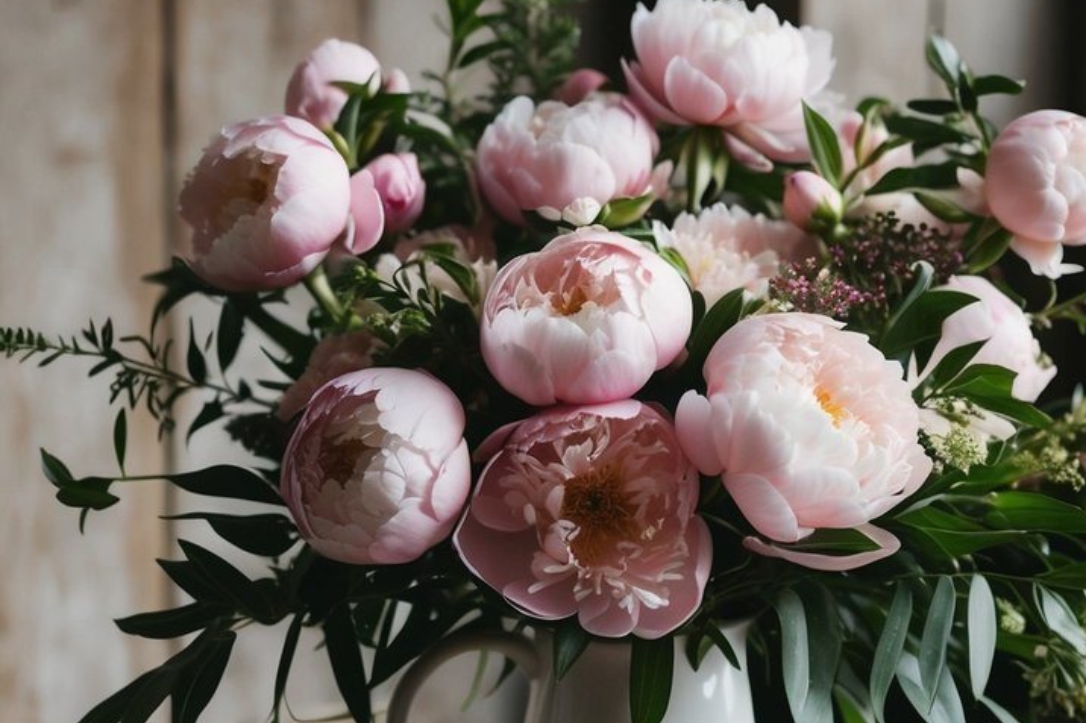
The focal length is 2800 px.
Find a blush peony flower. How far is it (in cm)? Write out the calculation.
Pixel: (592, 522)
Edges: (486, 470), (707, 578)
Span in pixels = √((707 - 486)² + (578 - 470)²) = 246 px
Real span ≈ 9.6 cm
Depth = focal length · real span / span in pixels = 2800 · 9.6 / 246 = 109.3 cm
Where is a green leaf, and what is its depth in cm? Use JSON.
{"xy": [810, 663], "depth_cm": 115.1}
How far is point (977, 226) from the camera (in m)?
1.225
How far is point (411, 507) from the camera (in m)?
1.079
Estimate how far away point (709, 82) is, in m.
1.194
